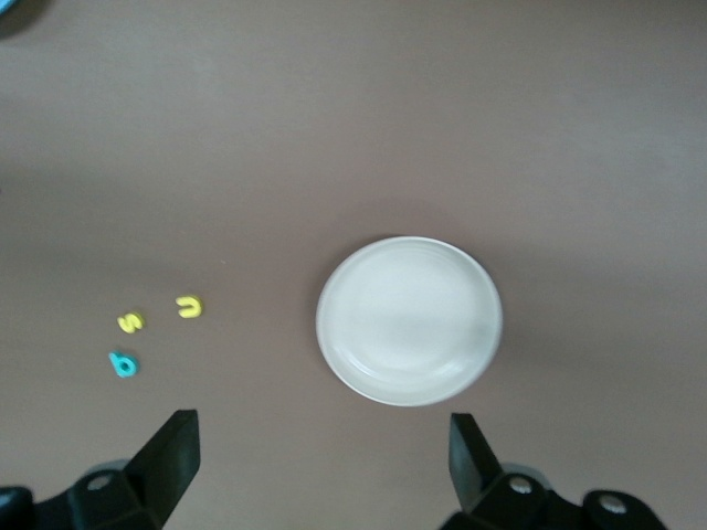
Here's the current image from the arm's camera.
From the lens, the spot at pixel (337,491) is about 55.5 cm away.
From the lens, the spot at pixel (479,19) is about 40.8 cm away.
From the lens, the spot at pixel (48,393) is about 53.1 cm away.
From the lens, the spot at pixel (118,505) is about 9.8 cm away.
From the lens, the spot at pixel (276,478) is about 55.3 cm away.
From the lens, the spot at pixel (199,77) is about 42.9 cm away.
